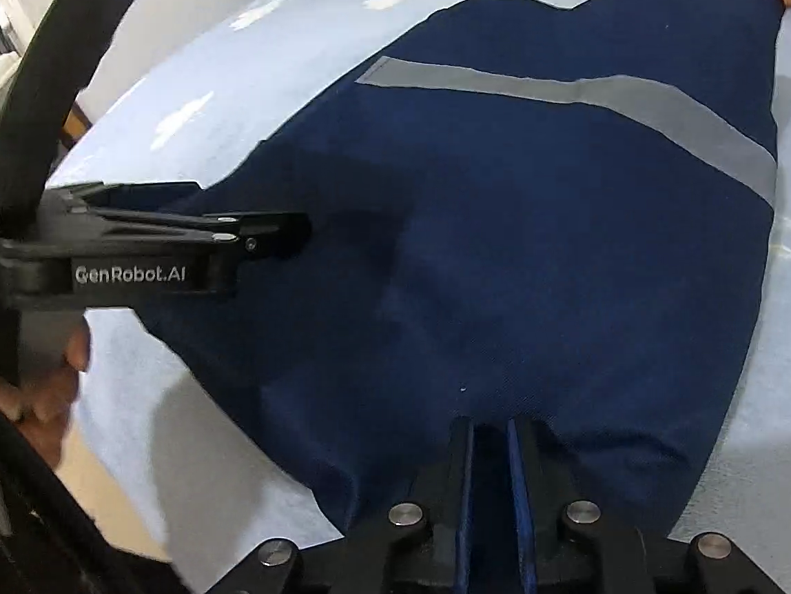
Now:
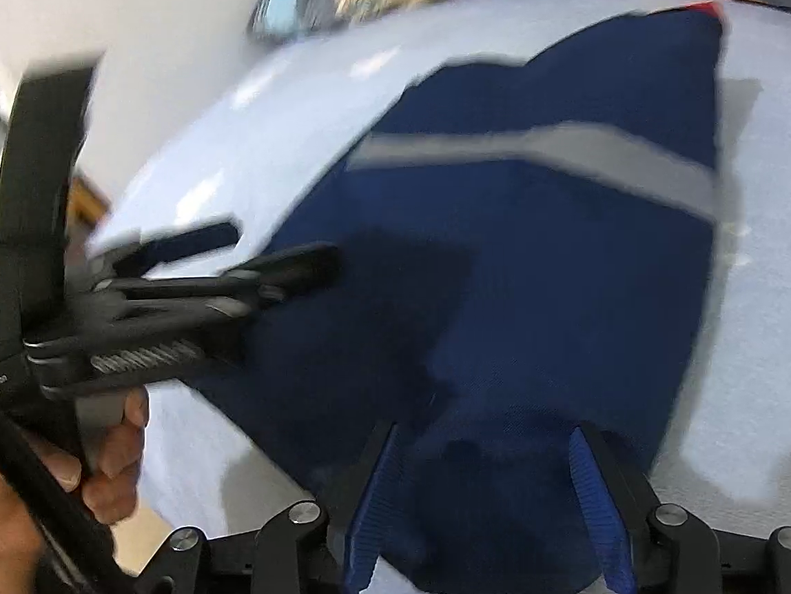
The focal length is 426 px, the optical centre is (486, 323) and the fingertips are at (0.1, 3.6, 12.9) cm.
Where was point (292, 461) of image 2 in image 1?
[255, 416]
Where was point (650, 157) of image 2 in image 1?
[710, 127]
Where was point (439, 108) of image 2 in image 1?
[469, 40]
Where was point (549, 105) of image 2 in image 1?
[597, 55]
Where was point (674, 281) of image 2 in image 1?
[733, 262]
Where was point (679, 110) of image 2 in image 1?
[739, 82]
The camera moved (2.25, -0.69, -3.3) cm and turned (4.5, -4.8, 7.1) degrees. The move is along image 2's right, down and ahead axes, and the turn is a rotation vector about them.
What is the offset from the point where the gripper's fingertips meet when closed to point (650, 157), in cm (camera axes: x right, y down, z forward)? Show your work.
In image 1: (710, 127)
Lens distortion: too large to triangulate
Depth by eye ≈ 18.1 cm
Right of the camera ≈ 7.8 cm
Down from the camera ≈ -7.9 cm
Offset = (right, down, depth) - fingertips = (7.8, -7.9, 18.1) - (0.1, 3.6, 12.9) = (7.7, -11.5, 5.2) cm
Between the fingers? no
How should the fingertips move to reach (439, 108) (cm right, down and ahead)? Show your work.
In image 1: (469, 40)
Lens distortion: significant, but it mostly cancels in the depth
Corrected for the turn = (469, 40) rotated by (-4.5, 4.8, -7.1) degrees = (473, 88)
Disparity in x = 473 - 439 = 34 px
Pixels from centre = 473 - 486 = -13 px
Depth = (focal length · move right - pixels from centre · move ahead) / disparity = (426 · 2.25 - (-13) · (-3.3)) / 34 = (958.5 - 42.9) / 34 = 915.6 / 34 = 26.9 cm
Right of the camera ≈ -3.3 cm
Down from the camera ≈ -15.0 cm
Offset = (right, down, depth) - fingertips = (-3.3, -15.0, 26.9) - (0.1, 3.6, 12.9) = (-3.4, -18.6, 14.0) cm
Between the fingers? no
